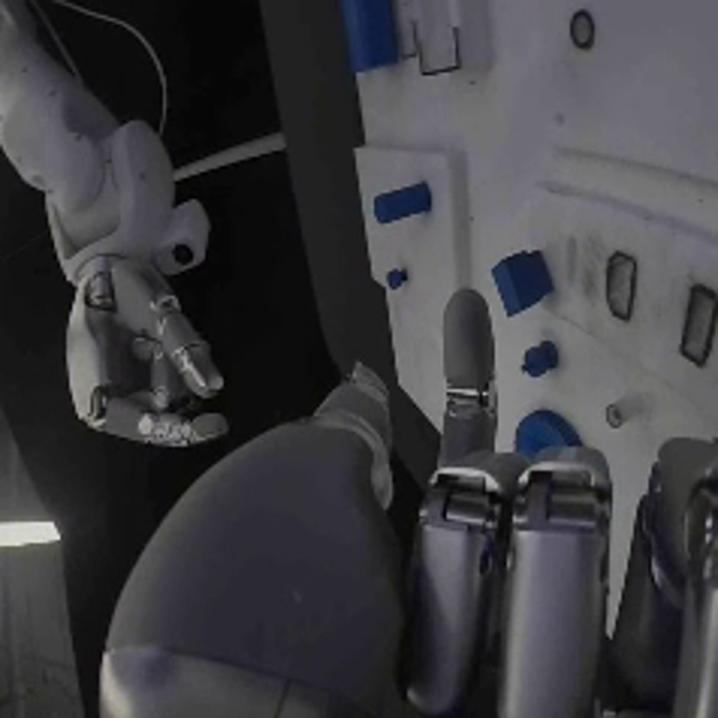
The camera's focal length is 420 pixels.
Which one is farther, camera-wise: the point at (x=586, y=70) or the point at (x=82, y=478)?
point at (x=82, y=478)
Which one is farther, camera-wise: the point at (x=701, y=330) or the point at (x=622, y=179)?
point at (x=622, y=179)
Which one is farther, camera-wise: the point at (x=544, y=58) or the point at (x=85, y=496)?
point at (x=85, y=496)
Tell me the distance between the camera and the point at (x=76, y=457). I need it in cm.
87.8
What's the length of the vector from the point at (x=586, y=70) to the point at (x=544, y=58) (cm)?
2.4
